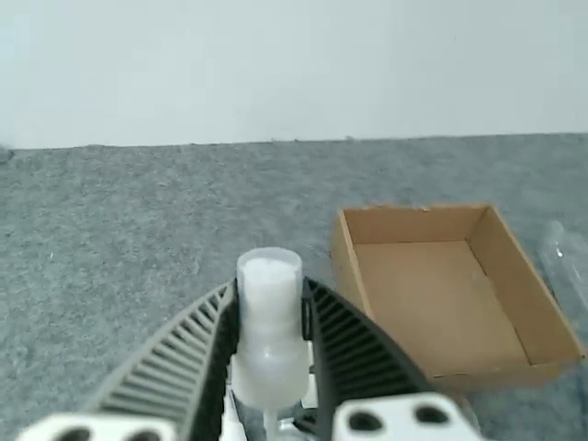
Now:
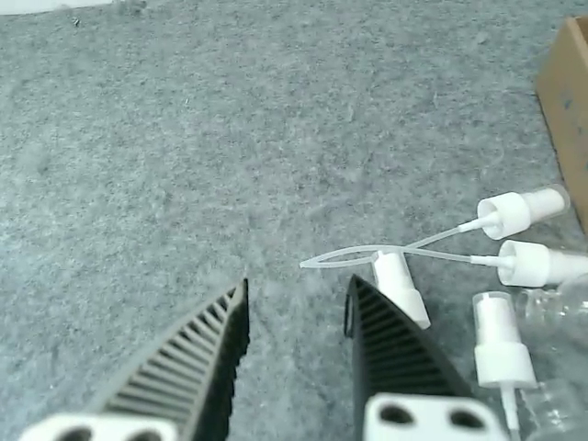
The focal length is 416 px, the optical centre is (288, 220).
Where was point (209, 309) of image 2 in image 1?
on the gripper
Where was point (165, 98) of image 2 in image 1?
[31, 251]
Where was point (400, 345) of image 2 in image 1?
on the gripper
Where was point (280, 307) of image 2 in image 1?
hidden
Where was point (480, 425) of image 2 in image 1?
on the gripper
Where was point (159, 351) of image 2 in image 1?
on the gripper
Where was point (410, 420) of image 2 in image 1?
on the gripper
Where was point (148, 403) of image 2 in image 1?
on the gripper
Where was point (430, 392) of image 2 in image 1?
on the gripper
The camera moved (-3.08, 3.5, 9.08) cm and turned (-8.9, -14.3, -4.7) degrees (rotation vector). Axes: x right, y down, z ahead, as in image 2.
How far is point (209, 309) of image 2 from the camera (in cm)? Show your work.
Same point in image 1: it moves with the camera, so can't triangulate
Depth by eye ≈ 11.1 cm
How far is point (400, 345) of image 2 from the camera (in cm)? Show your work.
Same point in image 1: it moves with the camera, so can't triangulate
Depth by eye ≈ 9.7 cm
